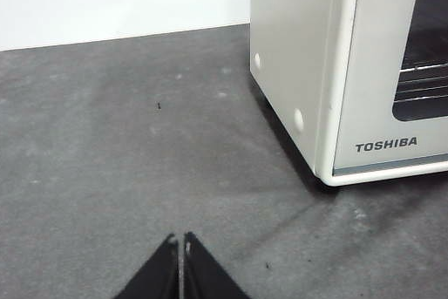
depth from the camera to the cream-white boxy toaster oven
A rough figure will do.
Approx. 21 cm
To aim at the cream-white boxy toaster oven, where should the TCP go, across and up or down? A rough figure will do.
9 cm to the right / 6 cm up
